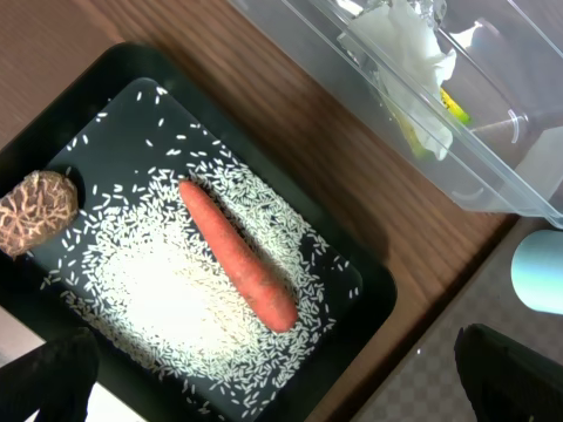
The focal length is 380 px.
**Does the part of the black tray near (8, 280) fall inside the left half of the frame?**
Yes.

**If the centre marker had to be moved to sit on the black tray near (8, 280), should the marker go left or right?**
Left.

